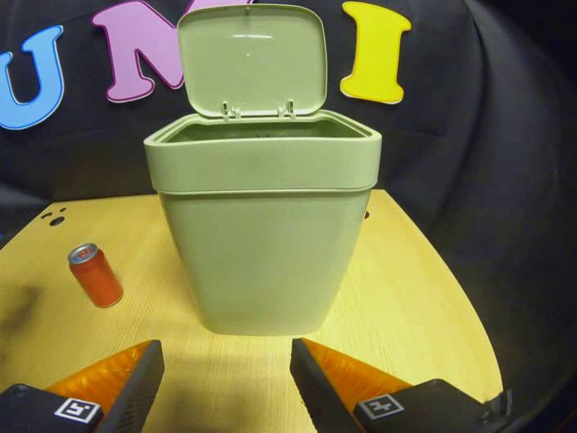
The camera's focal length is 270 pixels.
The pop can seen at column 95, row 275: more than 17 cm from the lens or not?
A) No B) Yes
B
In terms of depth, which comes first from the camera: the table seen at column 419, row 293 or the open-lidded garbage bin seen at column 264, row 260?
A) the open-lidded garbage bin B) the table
A
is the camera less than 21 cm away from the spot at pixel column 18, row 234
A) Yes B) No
B
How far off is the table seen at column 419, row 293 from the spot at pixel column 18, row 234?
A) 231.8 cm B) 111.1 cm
B
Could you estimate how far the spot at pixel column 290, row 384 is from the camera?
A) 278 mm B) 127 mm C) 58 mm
A
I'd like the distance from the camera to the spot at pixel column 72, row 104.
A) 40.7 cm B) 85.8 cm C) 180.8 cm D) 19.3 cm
A
